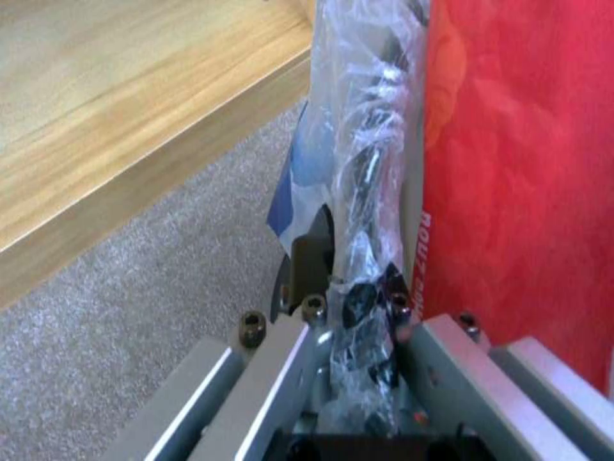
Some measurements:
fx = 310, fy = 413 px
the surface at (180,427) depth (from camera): 6.7 centimeters.
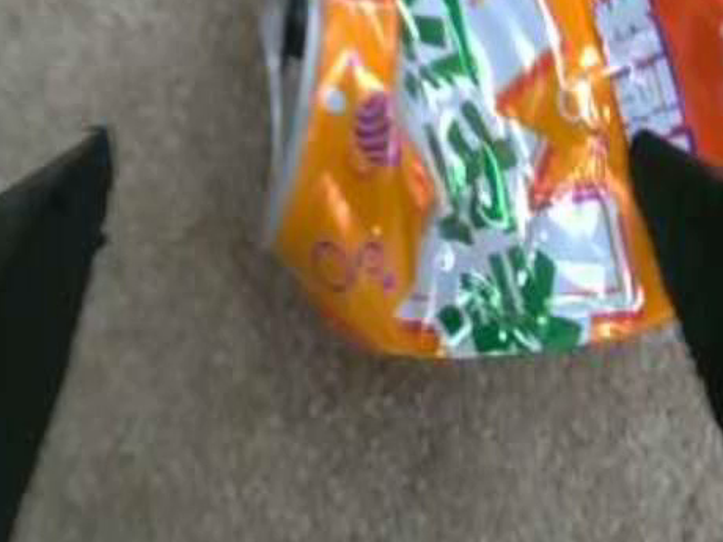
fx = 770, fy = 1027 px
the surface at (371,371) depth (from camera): 19.7 centimeters.
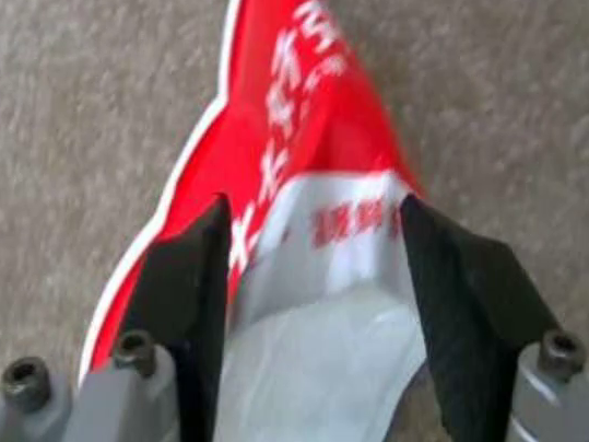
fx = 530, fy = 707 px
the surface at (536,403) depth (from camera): 8.3 centimeters.
